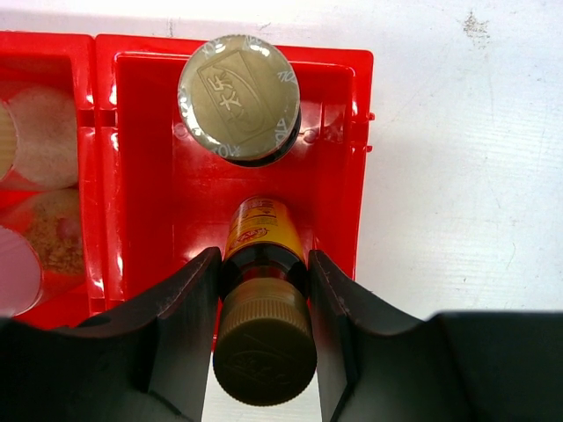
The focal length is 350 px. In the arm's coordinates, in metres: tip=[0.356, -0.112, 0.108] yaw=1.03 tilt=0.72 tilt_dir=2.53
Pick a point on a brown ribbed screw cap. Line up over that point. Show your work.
Brown ribbed screw cap: pixel (265, 308)
Where the gripper would land: (265, 255)
Gap right in the image ≈ -0.001 m
Gap up in the image ≈ 0.000 m
Image right, in the arm's axes = (cos(yaw), sin(yaw)) = (cos(1.03), sin(1.03)) = (0.515, 0.857)
Image up, in the arm's axes = (-sin(yaw), cos(yaw)) = (-0.857, 0.515)
Move = gap right × image right + gap up × image up = -0.001 × (0.515, 0.857) + 0.000 × (-0.857, 0.515) = (-0.001, -0.001) m
New position = tip + move = (0.356, -0.112) + (-0.001, -0.001) = (0.355, -0.113) m
Distance to move = √((-0.001)² + (-0.001)²) = 0.001 m
Lined up to begin with (within 0.02 m)? 0.001 < 0.02, so yes
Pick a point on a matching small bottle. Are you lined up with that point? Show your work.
Matching small bottle: pixel (239, 97)
Where the gripper would land: (265, 255)
Gap right in the image ≈ -0.007 m
Gap up in the image ≈ 0.056 m
Image right, in the arm's axes = (cos(yaw), sin(yaw)) = (cos(1.03), sin(1.03)) = (0.515, 0.857)
Image up, in the arm's axes = (-sin(yaw), cos(yaw)) = (-0.857, 0.515)
Move = gap right × image right + gap up × image up = -0.007 × (0.515, 0.857) + 0.056 × (-0.857, 0.515) = (-0.052, 0.023) m
New position = tip + move = (0.356, -0.112) + (-0.052, 0.023) = (0.304, -0.089) m
Distance to move = √((-0.052)² + 0.023²) = 0.057 m
Lined up (within 0.02 m)? 0.057 ≥ 0.02, so no
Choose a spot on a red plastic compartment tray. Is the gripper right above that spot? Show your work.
Red plastic compartment tray: pixel (339, 132)
Where the gripper would land: (265, 255)
Gap right in the image ≈ 0.036 m
Gap up in the image ≈ 0.054 m
Image right, in the arm's axes = (cos(yaw), sin(yaw)) = (cos(1.03), sin(1.03)) = (0.515, 0.857)
Image up, in the arm's axes = (-sin(yaw), cos(yaw)) = (-0.857, 0.515)
Move = gap right × image right + gap up × image up = 0.036 × (0.515, 0.857) + 0.054 × (-0.857, 0.515) = (-0.028, 0.059) m
New position = tip + move = (0.356, -0.112) + (-0.028, 0.059) = (0.328, -0.053) m
Distance to move = √((-0.028)² + 0.059²) = 0.065 m
Lined up (within 0.02 m)? 0.065 ≥ 0.02, so no
